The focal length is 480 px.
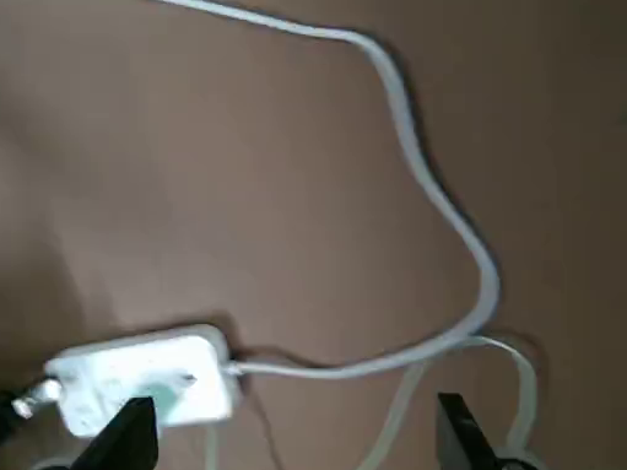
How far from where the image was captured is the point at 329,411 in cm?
46.9

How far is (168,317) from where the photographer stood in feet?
1.556

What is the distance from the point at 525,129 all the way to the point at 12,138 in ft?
1.538

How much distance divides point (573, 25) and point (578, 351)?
0.275 m

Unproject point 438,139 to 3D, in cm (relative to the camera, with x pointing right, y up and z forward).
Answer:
(10.5, 8.1, 39.6)

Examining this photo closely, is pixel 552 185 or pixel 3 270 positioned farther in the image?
pixel 3 270

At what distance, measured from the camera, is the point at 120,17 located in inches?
16.44

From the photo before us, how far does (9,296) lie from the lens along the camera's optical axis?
0.500 meters

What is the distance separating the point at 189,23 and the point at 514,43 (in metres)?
0.271

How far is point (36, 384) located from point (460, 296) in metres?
0.425

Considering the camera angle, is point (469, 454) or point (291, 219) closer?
point (469, 454)

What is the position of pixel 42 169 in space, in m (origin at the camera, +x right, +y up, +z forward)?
(-0.261, 0.063, 0.462)

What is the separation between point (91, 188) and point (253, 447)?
12.03 inches

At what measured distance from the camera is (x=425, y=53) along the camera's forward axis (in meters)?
0.383

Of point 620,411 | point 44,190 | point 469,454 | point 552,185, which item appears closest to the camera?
point 469,454

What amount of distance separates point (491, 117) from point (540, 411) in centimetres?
27.3

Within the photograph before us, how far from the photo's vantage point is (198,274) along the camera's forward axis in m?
0.459

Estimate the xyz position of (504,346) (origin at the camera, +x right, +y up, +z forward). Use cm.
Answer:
(17.3, -10.1, 42.5)

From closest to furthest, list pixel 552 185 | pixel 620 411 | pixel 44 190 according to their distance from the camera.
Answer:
pixel 552 185 → pixel 620 411 → pixel 44 190

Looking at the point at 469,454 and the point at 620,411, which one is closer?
the point at 469,454

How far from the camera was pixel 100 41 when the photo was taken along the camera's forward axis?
16.75 inches

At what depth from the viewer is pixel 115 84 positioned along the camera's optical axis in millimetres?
432

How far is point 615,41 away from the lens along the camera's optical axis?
0.358 m
